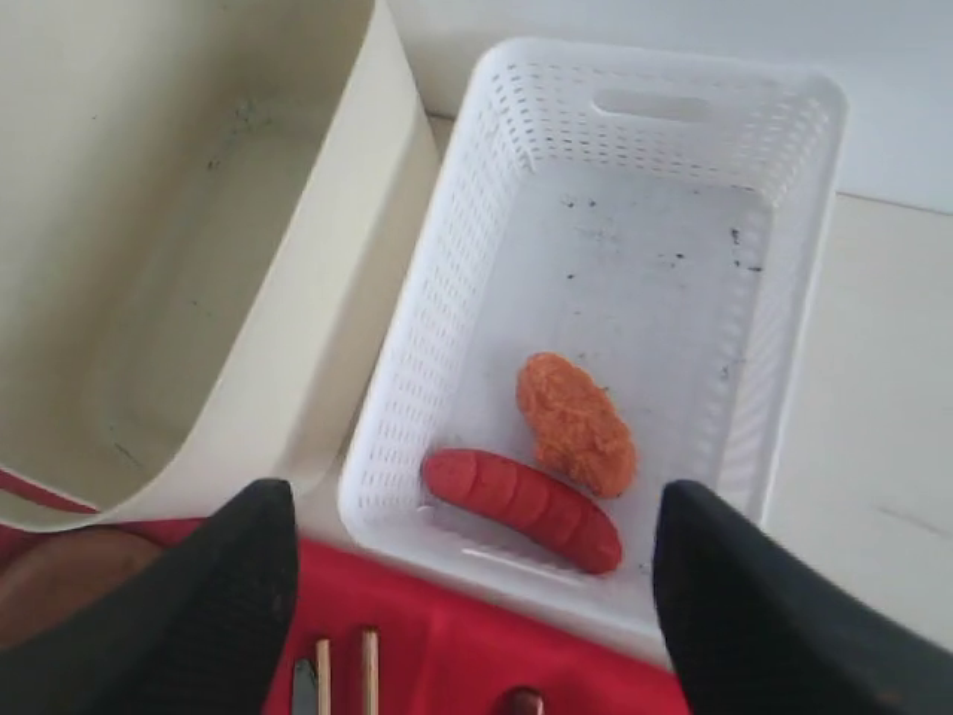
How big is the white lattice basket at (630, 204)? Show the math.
Physical size ≈ 21.1 cm
Edge pixels: (519, 597), (693, 57)
Apparent size = √((693 - 519)² + (597 - 57)²) = 567 px
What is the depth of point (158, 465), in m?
0.380
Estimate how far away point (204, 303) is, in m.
0.403
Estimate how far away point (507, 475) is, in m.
0.321
